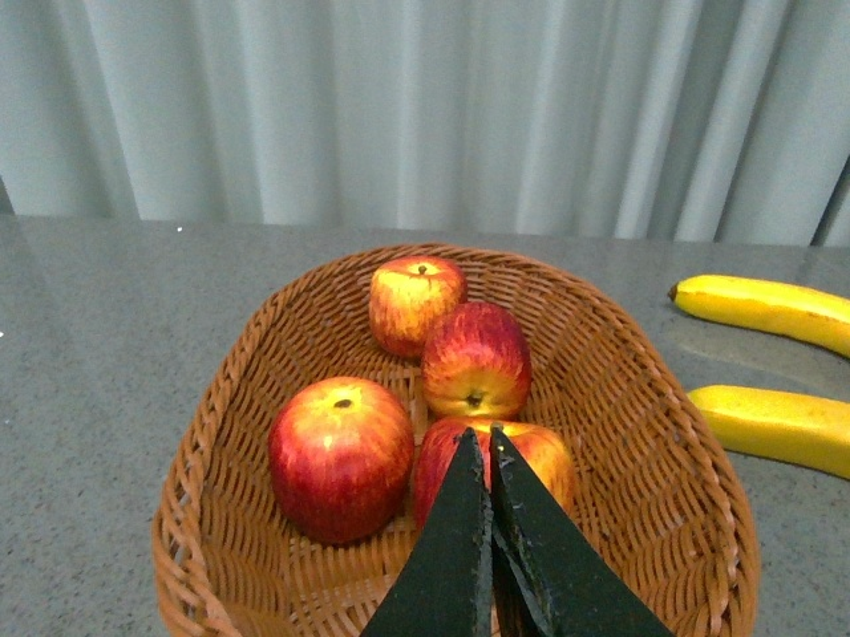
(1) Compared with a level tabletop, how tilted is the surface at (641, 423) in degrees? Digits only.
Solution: 63
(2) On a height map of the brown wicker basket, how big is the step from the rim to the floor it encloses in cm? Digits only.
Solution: 5.8
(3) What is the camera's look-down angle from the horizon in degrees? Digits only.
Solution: 30
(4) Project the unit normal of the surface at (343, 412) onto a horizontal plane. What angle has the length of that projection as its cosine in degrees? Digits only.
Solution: 84
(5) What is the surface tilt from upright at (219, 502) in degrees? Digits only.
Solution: 27
